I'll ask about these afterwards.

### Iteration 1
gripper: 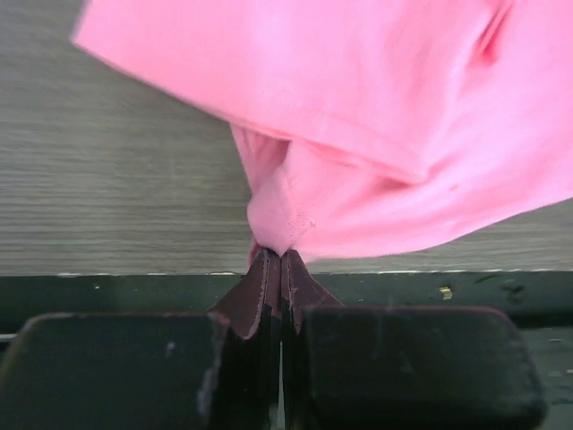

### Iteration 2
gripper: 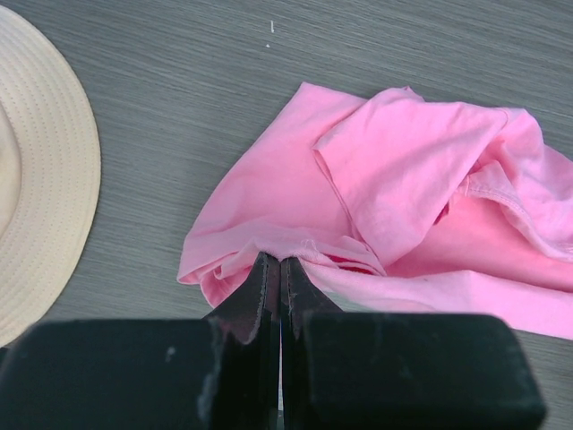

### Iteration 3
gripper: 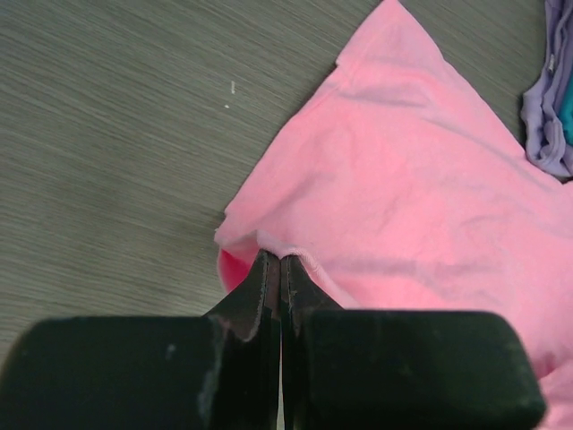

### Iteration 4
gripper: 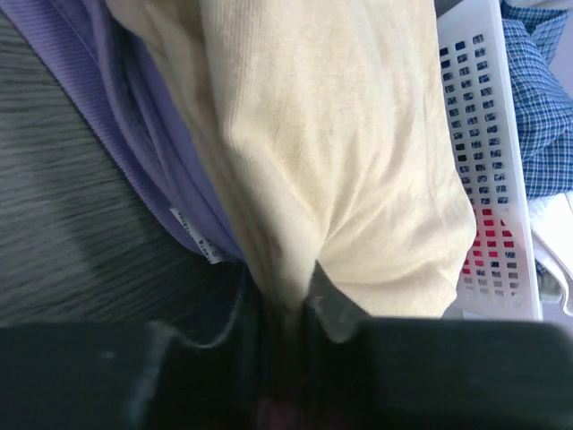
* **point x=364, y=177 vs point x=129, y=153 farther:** Point x=364, y=177
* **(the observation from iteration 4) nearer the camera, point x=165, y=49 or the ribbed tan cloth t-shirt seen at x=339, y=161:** Point x=165, y=49
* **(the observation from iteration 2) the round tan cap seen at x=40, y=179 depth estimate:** 11.3 in
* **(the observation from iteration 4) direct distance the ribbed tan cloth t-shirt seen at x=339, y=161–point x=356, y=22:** 2.4 in
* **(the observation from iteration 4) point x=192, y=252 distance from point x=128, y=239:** 1.0 in
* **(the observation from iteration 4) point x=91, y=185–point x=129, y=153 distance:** 0.6 in
